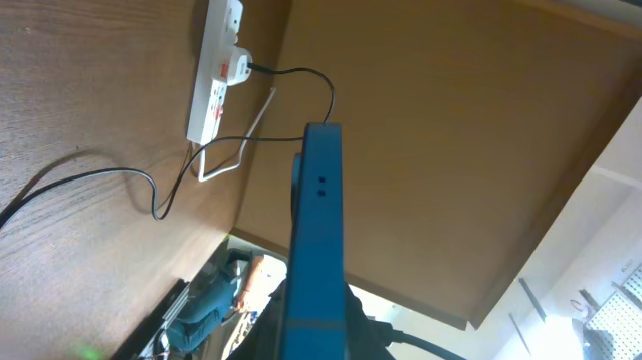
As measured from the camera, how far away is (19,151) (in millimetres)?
235

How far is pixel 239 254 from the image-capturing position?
2.873m

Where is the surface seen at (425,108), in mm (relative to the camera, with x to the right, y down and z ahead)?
(255, -174, 796)

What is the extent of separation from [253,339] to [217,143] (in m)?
0.591

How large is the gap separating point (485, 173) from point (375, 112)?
321mm

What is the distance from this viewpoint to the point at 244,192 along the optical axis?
38.14 inches

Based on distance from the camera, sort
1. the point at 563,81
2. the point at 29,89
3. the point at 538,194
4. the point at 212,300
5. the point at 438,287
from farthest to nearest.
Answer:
the point at 212,300 → the point at 438,287 → the point at 538,194 → the point at 563,81 → the point at 29,89

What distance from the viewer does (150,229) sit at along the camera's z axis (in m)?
0.471

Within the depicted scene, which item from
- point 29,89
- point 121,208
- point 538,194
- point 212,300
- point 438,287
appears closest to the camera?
point 29,89

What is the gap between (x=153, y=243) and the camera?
1.634 ft

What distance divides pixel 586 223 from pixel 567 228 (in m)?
0.131

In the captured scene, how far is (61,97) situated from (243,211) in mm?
763

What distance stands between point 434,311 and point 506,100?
63.9 centimetres

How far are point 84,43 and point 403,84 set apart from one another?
0.666 m

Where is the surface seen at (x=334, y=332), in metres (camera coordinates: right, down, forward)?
(0.003, 0.029, 0.063)

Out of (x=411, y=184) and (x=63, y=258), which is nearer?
(x=63, y=258)

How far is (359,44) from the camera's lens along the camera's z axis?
77.6 cm

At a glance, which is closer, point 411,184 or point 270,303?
point 270,303

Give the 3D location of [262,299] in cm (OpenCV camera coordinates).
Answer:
(-53.2, 109.1, 296.8)

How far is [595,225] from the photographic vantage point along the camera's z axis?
8.094ft

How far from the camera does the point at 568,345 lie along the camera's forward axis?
2.158m

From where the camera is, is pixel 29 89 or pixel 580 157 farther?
pixel 580 157

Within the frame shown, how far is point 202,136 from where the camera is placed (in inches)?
19.05
